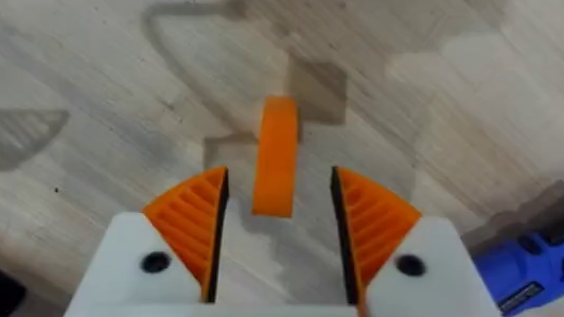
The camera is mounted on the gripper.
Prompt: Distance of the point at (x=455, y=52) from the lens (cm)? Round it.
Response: 24

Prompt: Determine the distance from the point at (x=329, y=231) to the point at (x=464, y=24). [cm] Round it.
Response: 16

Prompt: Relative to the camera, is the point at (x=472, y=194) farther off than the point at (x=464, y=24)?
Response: Yep.

